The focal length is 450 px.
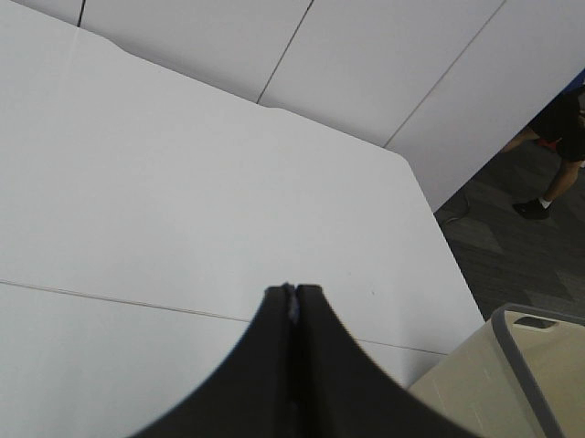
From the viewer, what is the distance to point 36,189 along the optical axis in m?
0.609

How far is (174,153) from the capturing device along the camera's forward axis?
2.605 ft

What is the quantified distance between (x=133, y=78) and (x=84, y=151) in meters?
0.255

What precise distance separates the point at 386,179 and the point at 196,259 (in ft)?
1.994

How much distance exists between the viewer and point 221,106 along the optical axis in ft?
3.211

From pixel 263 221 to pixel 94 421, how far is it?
407 mm

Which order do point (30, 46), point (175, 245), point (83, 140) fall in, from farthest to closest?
point (30, 46)
point (83, 140)
point (175, 245)

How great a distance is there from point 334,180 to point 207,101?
0.320 m

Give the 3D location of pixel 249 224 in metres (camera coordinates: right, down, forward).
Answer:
(-0.071, 0.042, 0.763)

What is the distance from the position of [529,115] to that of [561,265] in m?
2.148

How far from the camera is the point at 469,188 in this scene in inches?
126.27

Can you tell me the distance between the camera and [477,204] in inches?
121.22

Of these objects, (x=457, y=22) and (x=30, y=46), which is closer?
(x=30, y=46)

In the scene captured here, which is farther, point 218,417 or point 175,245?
point 175,245

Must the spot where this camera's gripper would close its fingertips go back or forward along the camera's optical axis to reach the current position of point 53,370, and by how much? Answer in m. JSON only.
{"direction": "forward", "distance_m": 0.347}

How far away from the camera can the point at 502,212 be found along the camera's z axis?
3190mm

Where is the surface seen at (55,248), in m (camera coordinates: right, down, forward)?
(-0.291, 0.061, 0.563)

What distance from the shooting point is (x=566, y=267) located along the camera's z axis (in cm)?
304.5

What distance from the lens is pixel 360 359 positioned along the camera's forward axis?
0.269 ft

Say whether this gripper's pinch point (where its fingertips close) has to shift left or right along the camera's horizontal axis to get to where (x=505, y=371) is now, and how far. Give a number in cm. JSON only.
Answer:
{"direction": "right", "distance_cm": 25.2}

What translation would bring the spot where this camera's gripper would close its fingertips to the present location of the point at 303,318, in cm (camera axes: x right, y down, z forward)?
(0.3, -0.6, -2.3)

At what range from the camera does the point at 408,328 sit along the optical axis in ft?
2.545

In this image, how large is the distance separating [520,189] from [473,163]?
8.409 feet

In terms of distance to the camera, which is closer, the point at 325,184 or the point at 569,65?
the point at 325,184

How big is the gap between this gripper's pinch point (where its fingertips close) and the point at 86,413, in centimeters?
43.3

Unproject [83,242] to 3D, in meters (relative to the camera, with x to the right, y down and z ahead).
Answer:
(-0.268, 0.056, 0.587)

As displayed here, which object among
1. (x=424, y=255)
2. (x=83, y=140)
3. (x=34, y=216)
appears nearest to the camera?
(x=34, y=216)
